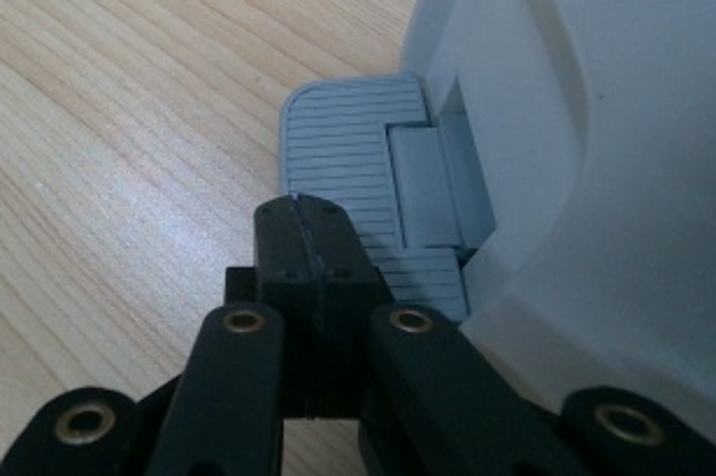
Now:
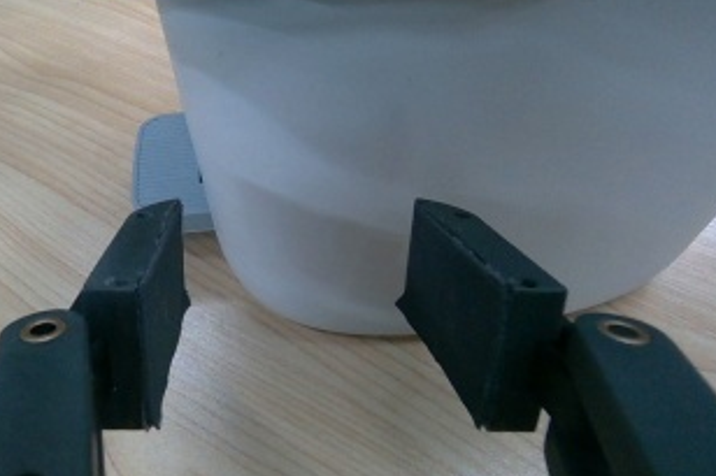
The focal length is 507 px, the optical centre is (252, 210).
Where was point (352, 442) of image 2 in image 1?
out of view
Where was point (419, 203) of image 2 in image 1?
moved
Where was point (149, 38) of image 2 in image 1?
out of view
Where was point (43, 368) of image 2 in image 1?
on the gripper
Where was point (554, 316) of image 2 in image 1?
on the gripper
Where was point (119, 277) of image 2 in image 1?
on the gripper
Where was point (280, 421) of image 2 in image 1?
out of view
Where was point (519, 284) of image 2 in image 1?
on the gripper
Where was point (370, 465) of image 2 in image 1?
out of view
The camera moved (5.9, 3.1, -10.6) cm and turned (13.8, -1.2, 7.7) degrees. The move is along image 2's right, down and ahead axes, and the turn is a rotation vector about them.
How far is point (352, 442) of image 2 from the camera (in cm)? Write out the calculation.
In image 1: out of view, so can't triangulate
Depth by eye ≈ 15.6 cm
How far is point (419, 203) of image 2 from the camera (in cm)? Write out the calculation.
In image 1: it moved, so can't triangulate
Depth by eye ≈ 10.3 cm
